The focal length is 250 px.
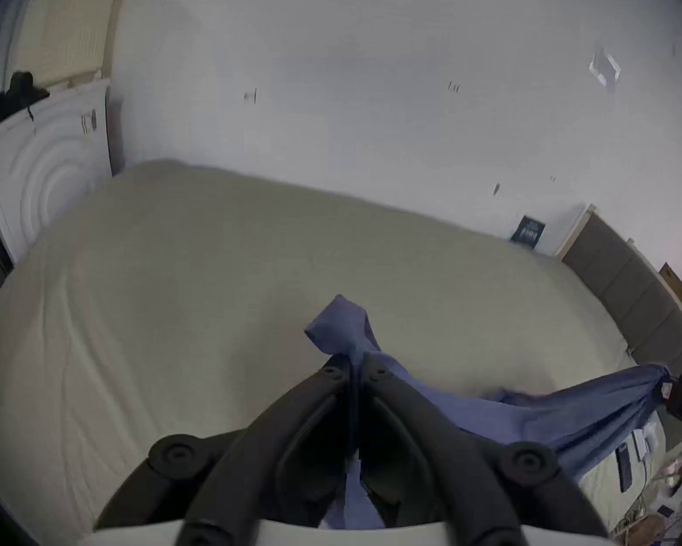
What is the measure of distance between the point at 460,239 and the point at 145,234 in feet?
3.110

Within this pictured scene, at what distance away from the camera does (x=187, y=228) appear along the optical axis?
0.520 m

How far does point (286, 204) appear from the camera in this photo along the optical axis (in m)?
0.709

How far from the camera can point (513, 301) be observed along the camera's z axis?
597 mm

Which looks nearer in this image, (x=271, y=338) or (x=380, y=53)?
(x=271, y=338)

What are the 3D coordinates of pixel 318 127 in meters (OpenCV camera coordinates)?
(-0.080, -0.475, 0.719)

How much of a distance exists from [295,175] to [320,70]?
37.6 cm

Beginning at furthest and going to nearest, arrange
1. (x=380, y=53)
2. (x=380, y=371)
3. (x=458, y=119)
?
1. (x=458, y=119)
2. (x=380, y=53)
3. (x=380, y=371)

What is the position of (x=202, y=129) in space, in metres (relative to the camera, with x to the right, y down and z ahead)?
(-0.516, -0.507, 0.709)

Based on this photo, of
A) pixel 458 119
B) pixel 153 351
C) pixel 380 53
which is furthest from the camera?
pixel 458 119

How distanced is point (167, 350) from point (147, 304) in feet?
0.342

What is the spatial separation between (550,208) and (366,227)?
0.942 metres

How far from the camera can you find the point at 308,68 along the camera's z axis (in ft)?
1.928

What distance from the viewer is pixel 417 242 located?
28.06 inches

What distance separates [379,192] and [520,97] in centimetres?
66.9

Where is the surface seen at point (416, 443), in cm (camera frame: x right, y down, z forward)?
(2.0, 4.8, 5.7)

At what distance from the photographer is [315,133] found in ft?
2.410

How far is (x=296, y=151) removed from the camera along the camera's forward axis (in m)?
0.775

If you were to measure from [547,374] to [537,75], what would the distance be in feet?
3.227

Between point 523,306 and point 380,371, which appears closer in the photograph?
point 380,371

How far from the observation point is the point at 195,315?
37.6 centimetres

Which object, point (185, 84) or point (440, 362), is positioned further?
point (185, 84)

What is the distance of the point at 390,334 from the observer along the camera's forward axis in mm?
445
